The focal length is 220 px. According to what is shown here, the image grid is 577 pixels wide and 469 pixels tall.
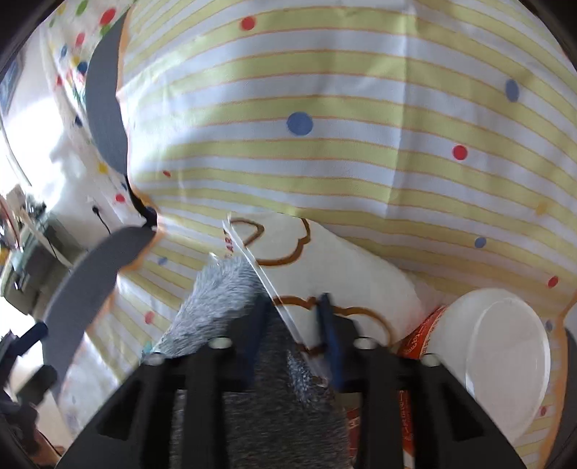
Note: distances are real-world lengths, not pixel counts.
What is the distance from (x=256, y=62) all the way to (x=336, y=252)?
0.128 m

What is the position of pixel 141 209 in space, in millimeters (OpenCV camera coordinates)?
(-270, -48, 348)

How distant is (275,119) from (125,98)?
198 millimetres

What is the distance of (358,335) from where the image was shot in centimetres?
8.1

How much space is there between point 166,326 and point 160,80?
0.726ft

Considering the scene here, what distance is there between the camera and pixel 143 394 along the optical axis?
0.047 meters

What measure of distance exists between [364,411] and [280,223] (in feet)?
0.398

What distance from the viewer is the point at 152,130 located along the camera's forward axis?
0.162 m

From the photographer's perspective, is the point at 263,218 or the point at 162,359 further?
the point at 263,218

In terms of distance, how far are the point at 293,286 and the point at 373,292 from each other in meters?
0.050

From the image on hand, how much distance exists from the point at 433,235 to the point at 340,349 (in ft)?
0.394

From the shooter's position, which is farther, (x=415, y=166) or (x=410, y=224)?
(x=410, y=224)

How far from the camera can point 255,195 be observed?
17.2 cm

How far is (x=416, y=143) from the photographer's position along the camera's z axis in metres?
0.103

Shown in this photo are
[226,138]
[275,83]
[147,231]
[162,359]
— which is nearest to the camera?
[162,359]

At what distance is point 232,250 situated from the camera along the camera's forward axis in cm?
23.5

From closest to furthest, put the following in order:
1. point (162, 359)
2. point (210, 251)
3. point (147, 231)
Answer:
point (162, 359) < point (210, 251) < point (147, 231)

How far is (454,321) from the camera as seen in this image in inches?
3.42

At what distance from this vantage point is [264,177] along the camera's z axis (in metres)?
0.154

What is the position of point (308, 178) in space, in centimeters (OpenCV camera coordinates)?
(1.3, -3.6, 14.2)

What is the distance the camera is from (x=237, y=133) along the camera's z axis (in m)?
0.133

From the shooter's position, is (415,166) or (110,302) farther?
(110,302)

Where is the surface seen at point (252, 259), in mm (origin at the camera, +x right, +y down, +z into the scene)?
(-20, 14, 123)
